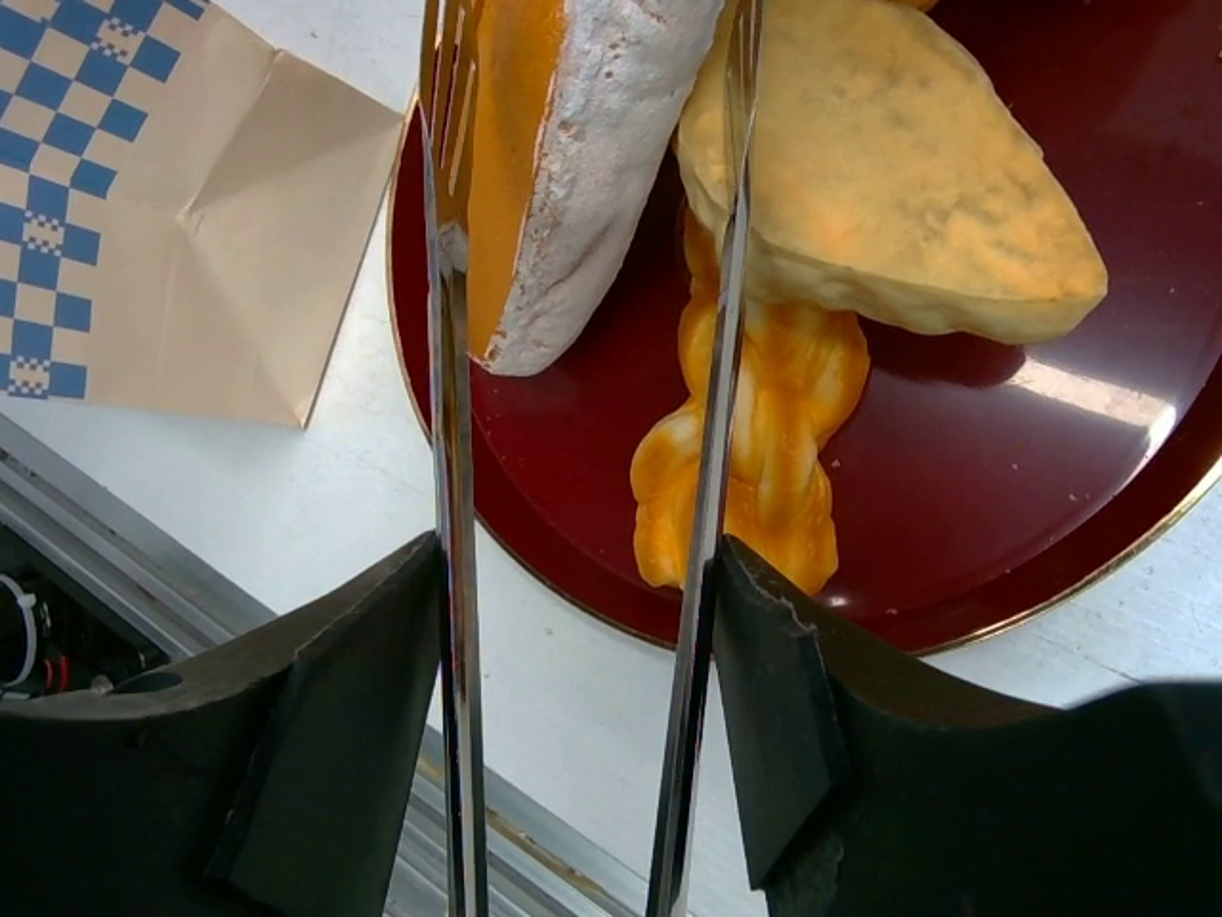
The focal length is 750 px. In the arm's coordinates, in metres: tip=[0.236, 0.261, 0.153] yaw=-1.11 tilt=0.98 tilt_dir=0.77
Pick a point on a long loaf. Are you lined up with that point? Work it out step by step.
Long loaf: pixel (573, 153)
Where the gripper would land if it went straight down: (731, 528)
Offset right in the picture ≈ -0.016 m
Offset up in the picture ≈ 0.094 m
Picture right, in the arm's axes = (cos(yaw), sin(yaw)) = (cos(-1.11), sin(-1.11)) = (0.445, -0.896)
Picture up, in the arm's axes = (-sin(yaw), cos(yaw)) = (0.896, 0.445)
Move = offset right * picture right + offset up * picture up = -0.016 * (0.445, -0.896) + 0.094 * (0.896, 0.445) = (0.077, 0.056) m
Goal = tip + move = (0.236, 0.261) + (0.077, 0.056) = (0.313, 0.317) m
Distance to move = sqrt(0.077^2 + 0.056^2) = 0.095 m
Lined up (within 0.02 m)? 0.095 >= 0.02, so no
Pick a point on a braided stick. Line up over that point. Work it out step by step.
Braided stick: pixel (764, 430)
Where the gripper would land if it went straight down: (731, 528)
Offset right in the picture ≈ 0.012 m
Offset up in the picture ≈ 0.032 m
Picture right, in the arm's axes = (cos(yaw), sin(yaw)) = (cos(-1.11), sin(-1.11)) = (0.445, -0.896)
Picture up, in the arm's axes = (-sin(yaw), cos(yaw)) = (0.896, 0.445)
Move = offset right * picture right + offset up * picture up = 0.012 * (0.445, -0.896) + 0.032 * (0.896, 0.445) = (0.034, 0.003) m
Goal = tip + move = (0.236, 0.261) + (0.034, 0.003) = (0.270, 0.264) m
Distance to move = sqrt(0.034^2 + 0.003^2) = 0.034 m
Lined up already (within 0.02 m)? 0.034 >= 0.02, so no
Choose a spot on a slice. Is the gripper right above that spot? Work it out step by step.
Slice: pixel (879, 182)
Where the gripper would land if it went straight down: (731, 528)
Offset right in the picture ≈ 0.052 m
Offset up in the picture ≈ 0.086 m
Picture right, in the arm's axes = (cos(yaw), sin(yaw)) = (cos(-1.11), sin(-1.11)) = (0.445, -0.896)
Picture up, in the arm's axes = (-sin(yaw), cos(yaw)) = (0.896, 0.445)
Move = offset right * picture right + offset up * picture up = 0.052 * (0.445, -0.896) + 0.086 * (0.896, 0.445) = (0.100, -0.008) m
Goal = tip + move = (0.236, 0.261) + (0.100, -0.008) = (0.336, 0.253) m
Distance to move = sqrt(0.100^2 + (-0.008)^2) = 0.100 m
Lined up (within 0.02 m)? 0.100 >= 0.02, so no
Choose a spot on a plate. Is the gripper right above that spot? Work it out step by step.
Plate: pixel (993, 495)
Where the gripper would land if it went straight down: (731, 528)
Offset right in the picture ≈ 0.080 m
Offset up in the picture ≈ 0.012 m
Picture right, in the arm's axes = (cos(yaw), sin(yaw)) = (cos(-1.11), sin(-1.11)) = (0.445, -0.896)
Picture up, in the arm's axes = (-sin(yaw), cos(yaw)) = (0.896, 0.445)
Move = offset right * picture right + offset up * picture up = 0.080 * (0.445, -0.896) + 0.012 * (0.896, 0.445) = (0.046, -0.066) m
Goal = tip + move = (0.236, 0.261) + (0.046, -0.066) = (0.282, 0.195) m
Distance to move = sqrt(0.046^2 + (-0.066)^2) = 0.080 m
Lined up (within 0.02 m)? 0.080 >= 0.02, so no
